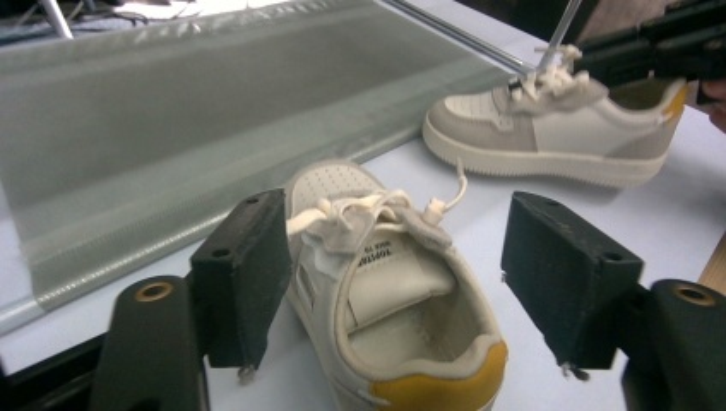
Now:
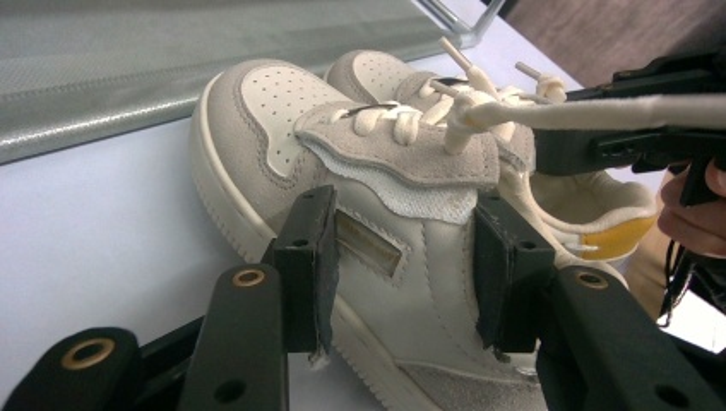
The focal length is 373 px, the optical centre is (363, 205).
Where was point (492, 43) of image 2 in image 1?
hidden
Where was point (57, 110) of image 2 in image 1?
[281, 177]
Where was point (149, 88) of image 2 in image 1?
[322, 157]
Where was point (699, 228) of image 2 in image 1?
out of view
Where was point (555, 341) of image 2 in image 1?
on the gripper
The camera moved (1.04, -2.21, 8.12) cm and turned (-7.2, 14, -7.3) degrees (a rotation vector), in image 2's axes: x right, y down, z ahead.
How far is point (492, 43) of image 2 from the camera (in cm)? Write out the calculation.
Same point in image 1: hidden, so can't triangulate
Estimated depth ~ 35.9 cm
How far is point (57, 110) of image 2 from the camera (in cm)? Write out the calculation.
Same point in image 1: (281, 177)
Lens distortion: small
Corrected for the turn = (281, 177) rotated by (7.2, -14, 7.3) degrees = (183, 107)
Parallax in x = 183 - 57 = 126 px
Pixels from centre = 183 - 363 = -180 px
Depth = (focal length * move right - pixels from centre * move ahead) / parallax = (373 * 1.04 - (-180) * 8.12) / 126 = (387.92 - (-1461.6)) / 126 = 1849.52 / 126 = 14.7 cm
